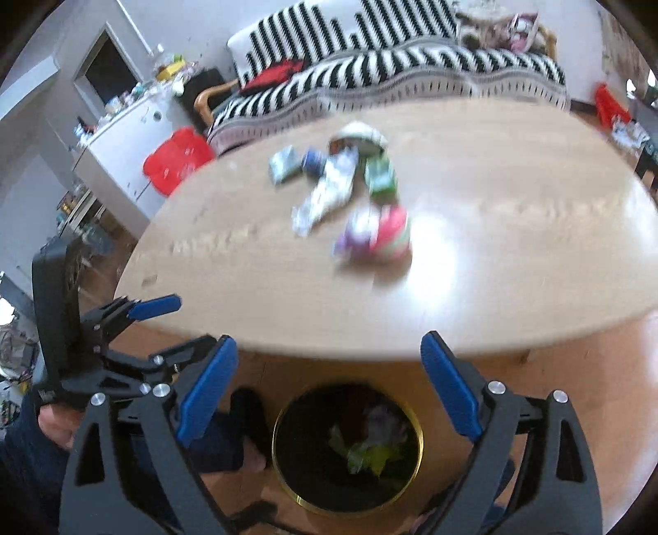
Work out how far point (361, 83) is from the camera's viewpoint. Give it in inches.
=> The depth of point (361, 83) is 28.9 inches.
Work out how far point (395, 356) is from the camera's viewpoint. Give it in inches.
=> The depth of point (395, 356) is 7.9 inches.
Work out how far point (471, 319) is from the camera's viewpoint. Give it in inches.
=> The depth of point (471, 319) is 7.4 inches.
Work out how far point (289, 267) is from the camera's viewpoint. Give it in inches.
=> The depth of point (289, 267) is 11.6 inches.
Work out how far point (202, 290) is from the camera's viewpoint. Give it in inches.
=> The depth of point (202, 290) is 13.2 inches.
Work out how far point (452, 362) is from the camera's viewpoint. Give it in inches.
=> The depth of point (452, 362) is 3.3 inches.
